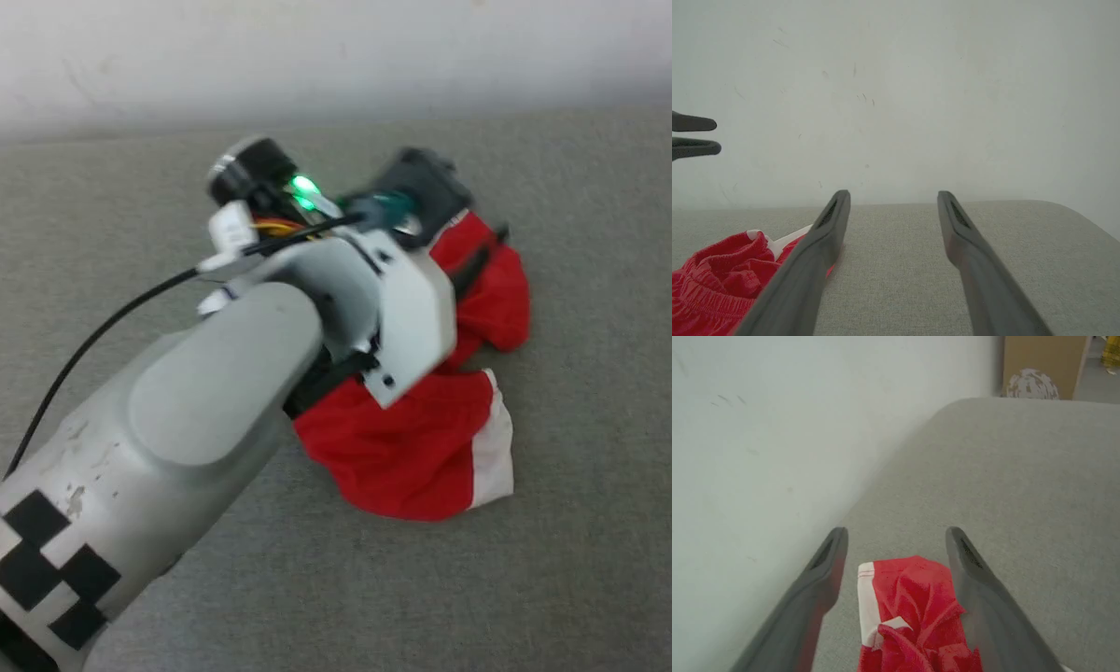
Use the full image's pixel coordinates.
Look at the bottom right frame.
**Question:** Measure the straight-line distance from the surface at x=841, y=645 to the surface at x=1043, y=439. Tell me briefly.
**Answer:** 378 millimetres or so.

**Question:** If I'm looking through this camera, how far away is the shorts seen at x=912, y=607? Tell me briefly.
**Answer:** The shorts seen at x=912, y=607 sits about 256 millimetres away.

**Question:** What's the depth of the surface at x=888, y=370 in this frame? Tell me briefly.
**Answer:** The surface at x=888, y=370 sits about 490 millimetres away.

**Question:** What distance separates the surface at x=896, y=657 from the camera? Tell me briefly.
**Answer:** I'd say 209 millimetres.

